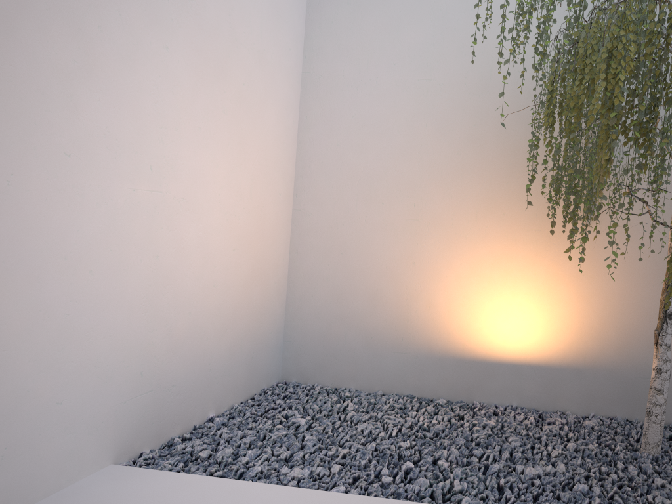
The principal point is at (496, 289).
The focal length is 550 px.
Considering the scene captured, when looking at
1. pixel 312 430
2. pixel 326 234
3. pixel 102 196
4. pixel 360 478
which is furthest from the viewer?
pixel 326 234

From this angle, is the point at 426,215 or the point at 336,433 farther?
the point at 426,215

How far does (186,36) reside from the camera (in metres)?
2.42

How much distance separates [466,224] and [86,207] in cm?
201

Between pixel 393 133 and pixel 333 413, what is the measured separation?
1763 mm

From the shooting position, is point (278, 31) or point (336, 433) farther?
point (278, 31)

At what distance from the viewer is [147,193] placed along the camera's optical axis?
90.4 inches

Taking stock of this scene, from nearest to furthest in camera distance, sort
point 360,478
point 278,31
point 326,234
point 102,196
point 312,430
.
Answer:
point 102,196
point 360,478
point 312,430
point 278,31
point 326,234

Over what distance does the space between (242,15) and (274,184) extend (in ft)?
3.04

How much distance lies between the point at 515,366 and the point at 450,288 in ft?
2.18

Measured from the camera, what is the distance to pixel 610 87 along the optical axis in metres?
1.83

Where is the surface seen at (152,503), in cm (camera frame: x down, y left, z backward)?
(77, 120, -199)

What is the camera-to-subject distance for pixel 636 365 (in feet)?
11.5

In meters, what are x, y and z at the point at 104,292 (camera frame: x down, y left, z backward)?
(0.01, 1.49, -2.13)

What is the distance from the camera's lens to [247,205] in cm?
307

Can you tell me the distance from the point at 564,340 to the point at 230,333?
1972mm

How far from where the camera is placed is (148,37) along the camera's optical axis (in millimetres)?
2206

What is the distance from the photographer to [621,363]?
3.52 metres

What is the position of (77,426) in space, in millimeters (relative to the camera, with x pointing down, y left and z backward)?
(513, 1540, -2068)

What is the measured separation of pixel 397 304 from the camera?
3.61 meters

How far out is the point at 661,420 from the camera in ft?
9.63

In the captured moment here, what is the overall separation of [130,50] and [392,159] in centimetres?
161
